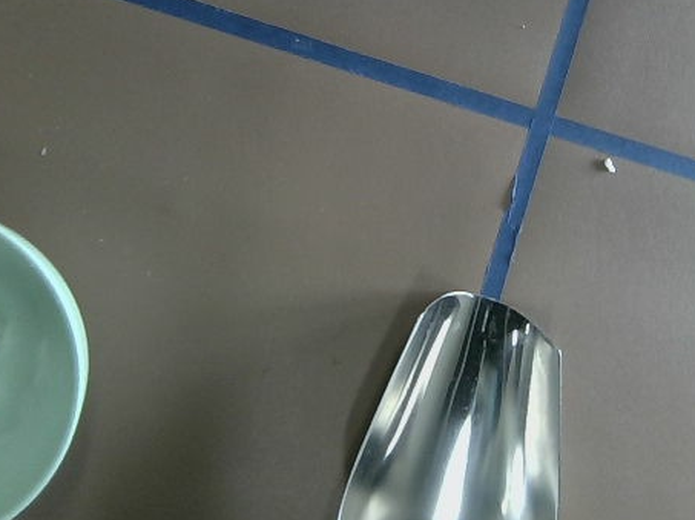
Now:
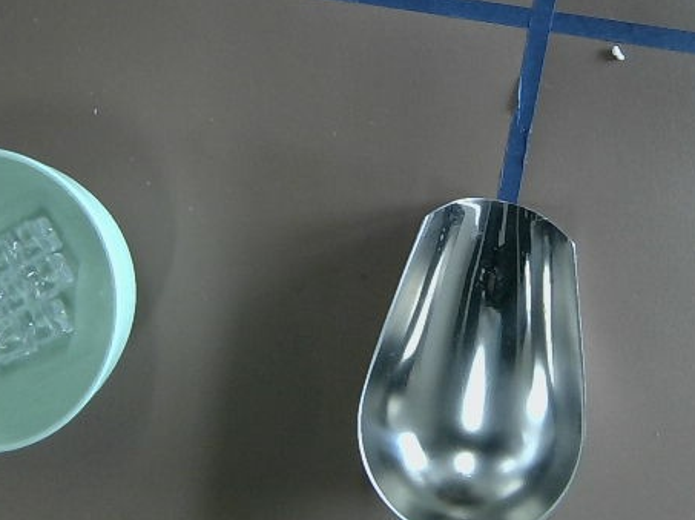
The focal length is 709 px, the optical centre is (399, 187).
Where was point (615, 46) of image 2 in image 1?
[608, 158]
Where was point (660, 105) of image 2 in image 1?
[641, 219]
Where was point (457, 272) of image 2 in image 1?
[445, 367]
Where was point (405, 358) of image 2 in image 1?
[388, 453]
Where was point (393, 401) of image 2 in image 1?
[370, 498]
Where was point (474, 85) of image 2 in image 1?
[471, 177]
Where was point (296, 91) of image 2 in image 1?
[285, 159]
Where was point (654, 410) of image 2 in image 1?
[602, 509]
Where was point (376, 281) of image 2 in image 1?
[348, 368]
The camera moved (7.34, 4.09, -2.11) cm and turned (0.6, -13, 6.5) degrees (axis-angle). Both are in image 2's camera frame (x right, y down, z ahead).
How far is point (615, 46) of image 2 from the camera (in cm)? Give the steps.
Same point in image 1: (608, 158)
Lens distortion: small
With the camera's turn undone = (608, 158) rotated by (-0.6, 13, -6.5) degrees = (793, 127)
Shift in x = 793 - 615 = 178 px
Pixels from centre = 793 - 399 = 394 px
Depth = (focal length × move right - pixels from centre × move ahead) / shift = (709 × 7.34 - 394 × (-2.11)) / 178 = (5204.06 - (-831.34)) / 178 = 6035.4 / 178 = 33.9 cm
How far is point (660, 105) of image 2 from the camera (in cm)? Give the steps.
Same point in image 1: (641, 219)
Lens distortion: small
With the camera's turn undone = (641, 219) rotated by (-0.6, 13, -6.5) degrees = (842, 190)
Shift in x = 842 - 660 = 182 px
Pixels from centre = 842 - 399 = 443 px
Depth = (focal length × move right - pixels from centre × move ahead) / shift = (709 × 7.34 - 443 × (-2.11)) / 182 = (5204.06 - (-934.73)) / 182 = 6138.79 / 182 = 33.7 cm
